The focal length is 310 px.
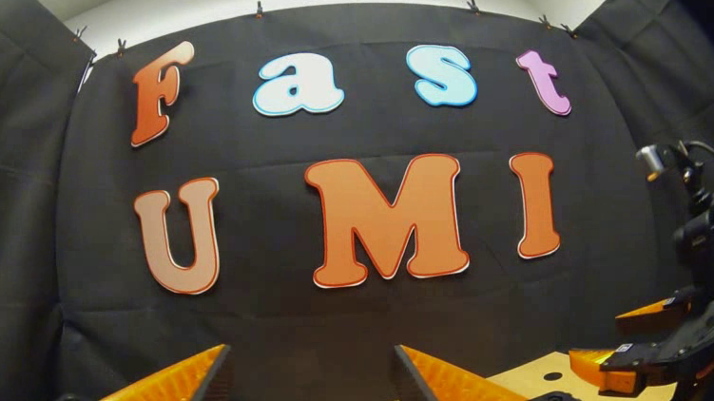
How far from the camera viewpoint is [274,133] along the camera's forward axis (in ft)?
2.298

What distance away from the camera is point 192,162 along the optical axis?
66.9cm

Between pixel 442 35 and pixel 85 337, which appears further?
pixel 442 35

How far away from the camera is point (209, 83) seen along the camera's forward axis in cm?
71.4

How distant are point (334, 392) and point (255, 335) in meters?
0.257

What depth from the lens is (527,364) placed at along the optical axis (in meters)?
0.626

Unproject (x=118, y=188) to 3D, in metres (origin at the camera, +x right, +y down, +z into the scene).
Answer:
(-0.637, -0.050, 0.637)

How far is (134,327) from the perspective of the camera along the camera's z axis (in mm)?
555

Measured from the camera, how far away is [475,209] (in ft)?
2.258

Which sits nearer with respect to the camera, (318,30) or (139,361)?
(139,361)

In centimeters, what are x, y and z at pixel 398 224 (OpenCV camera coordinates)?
(9.5, 6.1, 67.8)

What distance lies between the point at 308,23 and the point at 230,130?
0.463 meters

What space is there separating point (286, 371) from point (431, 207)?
1.819 feet

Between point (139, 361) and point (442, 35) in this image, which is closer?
point (139, 361)

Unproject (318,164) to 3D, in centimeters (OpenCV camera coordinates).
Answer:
(-8.8, -9.4, 69.0)

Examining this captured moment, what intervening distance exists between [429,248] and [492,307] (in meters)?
0.240

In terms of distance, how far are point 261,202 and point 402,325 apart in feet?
1.511

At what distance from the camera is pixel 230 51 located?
2.420 feet

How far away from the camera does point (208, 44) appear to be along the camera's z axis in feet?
2.424

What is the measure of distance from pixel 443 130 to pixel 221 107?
0.572 metres

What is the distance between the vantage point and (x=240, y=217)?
0.654 meters
